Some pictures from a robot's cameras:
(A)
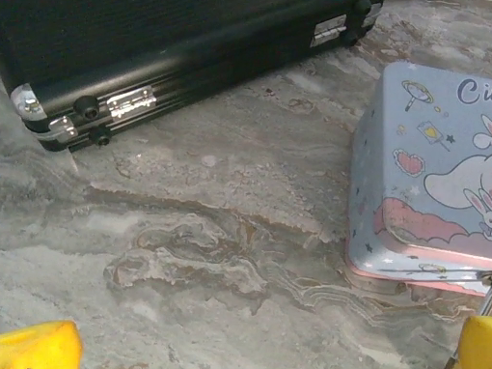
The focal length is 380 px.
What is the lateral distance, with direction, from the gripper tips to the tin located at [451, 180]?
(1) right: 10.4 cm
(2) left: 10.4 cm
(1) right: 10.4 cm
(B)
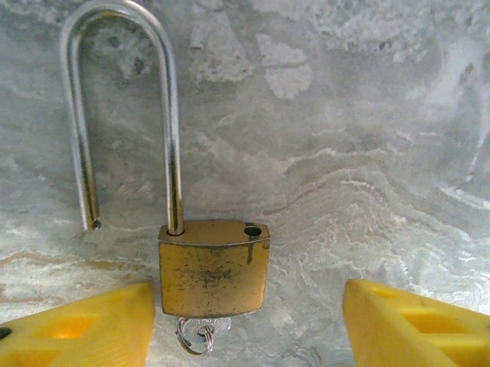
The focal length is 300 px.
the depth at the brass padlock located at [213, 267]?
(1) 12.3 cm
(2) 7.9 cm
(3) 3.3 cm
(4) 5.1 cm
(2) 7.9 cm
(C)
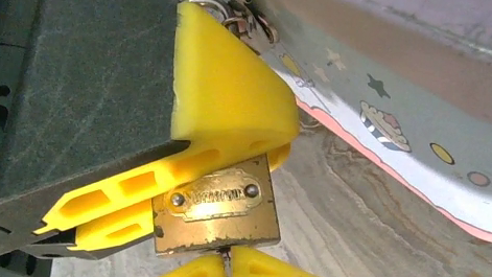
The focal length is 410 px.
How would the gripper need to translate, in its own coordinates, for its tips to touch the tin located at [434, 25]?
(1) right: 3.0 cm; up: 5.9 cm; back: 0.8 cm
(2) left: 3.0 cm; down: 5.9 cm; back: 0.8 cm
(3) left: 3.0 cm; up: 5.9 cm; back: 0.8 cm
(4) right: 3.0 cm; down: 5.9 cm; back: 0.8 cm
(1) right: 3.0 cm; up: 5.9 cm; back: 0.8 cm
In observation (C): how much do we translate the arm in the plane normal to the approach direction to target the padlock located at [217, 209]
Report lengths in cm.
Left: 0.3 cm; up: 1.2 cm
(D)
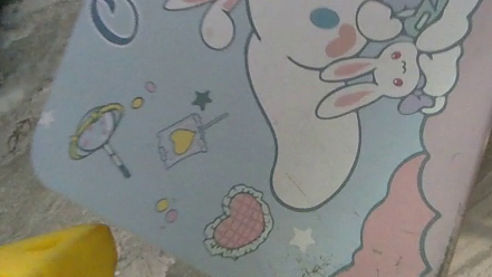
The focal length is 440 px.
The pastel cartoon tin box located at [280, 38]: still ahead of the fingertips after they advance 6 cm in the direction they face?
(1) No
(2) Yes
(1) No
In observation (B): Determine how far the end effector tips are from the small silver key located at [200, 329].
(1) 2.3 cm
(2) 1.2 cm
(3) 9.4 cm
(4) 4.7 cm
(1) 2.3 cm
